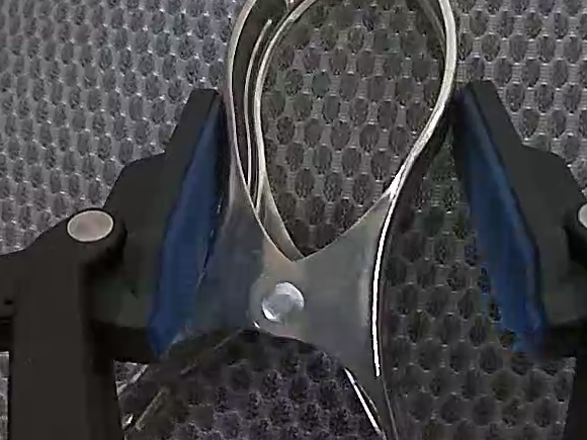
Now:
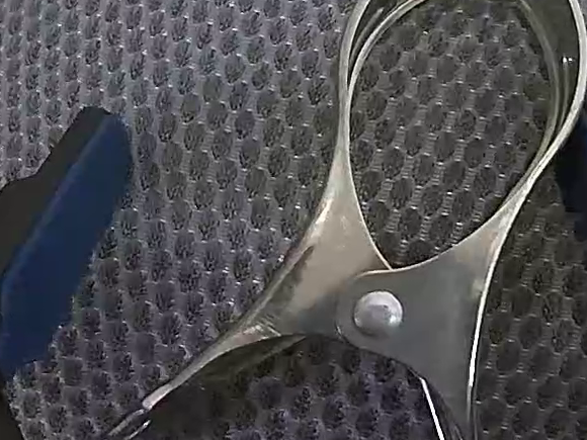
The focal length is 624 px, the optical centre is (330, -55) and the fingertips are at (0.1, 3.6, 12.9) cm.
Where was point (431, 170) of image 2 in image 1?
[330, 158]
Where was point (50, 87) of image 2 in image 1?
[8, 126]
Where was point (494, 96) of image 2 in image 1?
[384, 81]
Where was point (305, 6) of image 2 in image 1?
[208, 20]
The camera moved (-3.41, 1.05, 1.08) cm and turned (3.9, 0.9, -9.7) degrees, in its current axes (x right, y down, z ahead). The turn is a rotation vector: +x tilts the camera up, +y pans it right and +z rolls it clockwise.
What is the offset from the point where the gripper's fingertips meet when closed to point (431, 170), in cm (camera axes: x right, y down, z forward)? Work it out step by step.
Match in image 1: (330, 158)
Lens distortion: large, but it has little effect on this depth
With the camera's turn undone = (330, 158) rotated by (-3.9, -0.9, 9.7) degrees = (280, 203)
Disparity in x = 280 − 431 = -151 px
Pixels from centre = 280 − 330 = -50 px
Depth = (focal length × move right − pixels from centre × move ahead) / disparity = (624 × (-3.41) − (-50) × 1.08) / (-151) = (-2127.84 − (-54)) / (-151) = -2073.84 / (-151) = 13.7 cm
Right of the camera ≈ 2.4 cm
Down from the camera ≈ 5.3 cm
Offset = (right, down, depth) − fingertips = (2.4, 5.3, 13.7) − (0.1, 3.6, 12.9) = (2.3, 1.7, 0.8) cm
Between the fingers? maybe
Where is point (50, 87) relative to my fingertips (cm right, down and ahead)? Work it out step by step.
Match in image 1: (8, 126)
Lens distortion: too large to triangulate
Depth by eye ≈ 14.5 cm
Right of the camera ≈ -7.2 cm
Down from the camera ≈ 3.6 cm
Offset = (right, down, depth) − fingertips = (-7.2, 3.6, 14.5) − (0.1, 3.6, 12.9) = (-7.3, 0.0, 1.6) cm
Between the fingers? no
